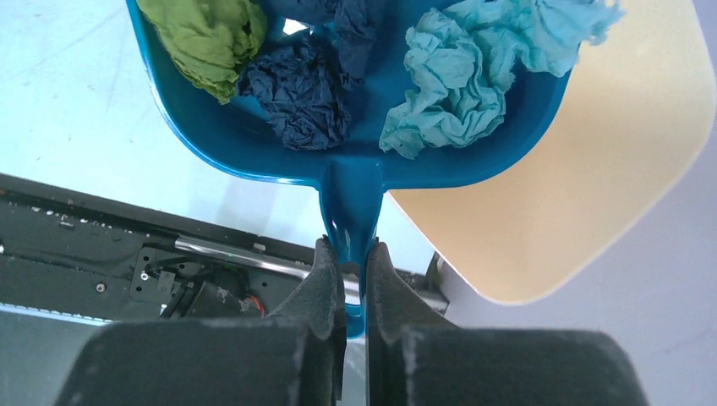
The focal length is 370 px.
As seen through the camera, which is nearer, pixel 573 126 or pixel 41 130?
pixel 573 126

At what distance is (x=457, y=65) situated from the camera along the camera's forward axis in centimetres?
10.5

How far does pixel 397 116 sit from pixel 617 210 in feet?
0.675

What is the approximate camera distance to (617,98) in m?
0.280

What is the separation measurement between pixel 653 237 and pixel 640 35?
15.3cm

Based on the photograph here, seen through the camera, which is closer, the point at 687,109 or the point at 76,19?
the point at 687,109

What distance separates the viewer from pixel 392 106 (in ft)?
0.417

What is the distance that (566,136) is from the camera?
0.328 m

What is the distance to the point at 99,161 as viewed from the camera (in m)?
0.399

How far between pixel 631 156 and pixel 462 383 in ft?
0.988

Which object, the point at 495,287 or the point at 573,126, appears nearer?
the point at 495,287

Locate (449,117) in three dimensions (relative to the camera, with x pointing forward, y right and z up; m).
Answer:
(0.114, 0.027, 0.027)

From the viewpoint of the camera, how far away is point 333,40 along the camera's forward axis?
112 mm

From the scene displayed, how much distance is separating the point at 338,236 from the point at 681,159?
0.788 feet

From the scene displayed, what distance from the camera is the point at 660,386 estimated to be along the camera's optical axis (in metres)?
0.258

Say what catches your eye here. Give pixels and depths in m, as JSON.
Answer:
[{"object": "bin", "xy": [592, 169], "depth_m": 0.285}, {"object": "dustpan", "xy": [353, 181], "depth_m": 0.125}]

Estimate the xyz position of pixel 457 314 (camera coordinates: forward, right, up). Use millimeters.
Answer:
(507, 133, -155)

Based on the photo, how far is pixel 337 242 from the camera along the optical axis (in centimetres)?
12.5
